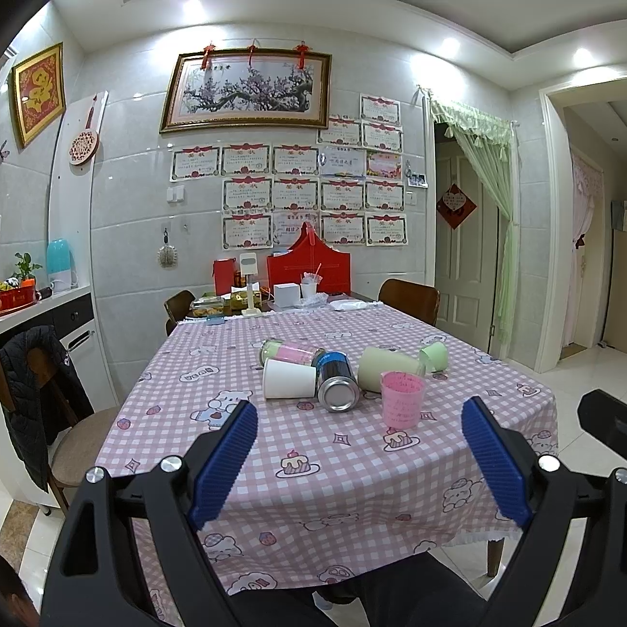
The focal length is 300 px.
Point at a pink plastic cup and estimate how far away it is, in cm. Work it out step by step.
Pixel: (402, 390)
Edge pixels: (403, 372), (403, 429)
Apparent span = 429 - 372 = 57 px
Real span: about 8.6 cm
Depth = focal length * real span / apparent span = 300 * 8.6 / 57 = 45.3 cm
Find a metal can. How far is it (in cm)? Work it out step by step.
Pixel: (337, 390)
Edge pixels: (318, 384), (354, 379)
Apparent span = sqrt((354 - 318)^2 + (384 - 379)^2) = 36 px
Real span: about 5.7 cm
Depth = focal length * real span / apparent span = 300 * 5.7 / 36 = 47.5 cm
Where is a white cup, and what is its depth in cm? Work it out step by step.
Pixel: (284, 379)
Edge pixels: (289, 362), (289, 398)
Apparent span = 398 - 362 = 36 px
Real span: about 6.0 cm
Depth = focal length * real span / apparent span = 300 * 6.0 / 36 = 50.0 cm
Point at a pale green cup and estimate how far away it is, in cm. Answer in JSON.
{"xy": [375, 362], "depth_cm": 49.6}
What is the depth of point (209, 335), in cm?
83.1
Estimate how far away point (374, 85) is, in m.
1.470
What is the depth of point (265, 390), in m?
0.465
